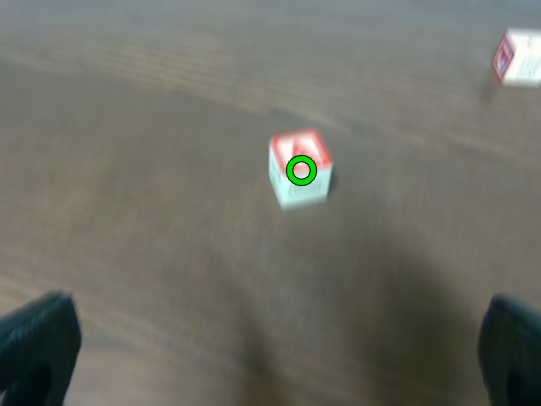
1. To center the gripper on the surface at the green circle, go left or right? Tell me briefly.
Easy: right.
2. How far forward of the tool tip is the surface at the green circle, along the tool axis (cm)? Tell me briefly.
Around 15 centimeters forward.
